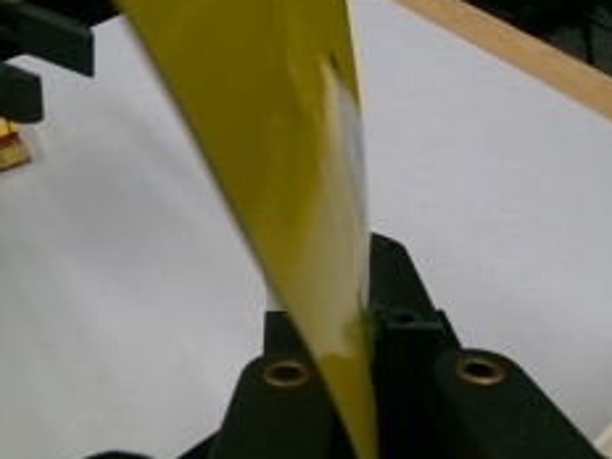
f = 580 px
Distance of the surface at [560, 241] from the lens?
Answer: Roughly 37.6 centimetres from the viewpoint.
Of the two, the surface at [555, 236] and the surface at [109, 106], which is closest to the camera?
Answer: The surface at [555, 236].
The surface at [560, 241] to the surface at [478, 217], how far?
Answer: About 5.4 centimetres.
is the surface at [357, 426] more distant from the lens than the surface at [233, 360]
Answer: no
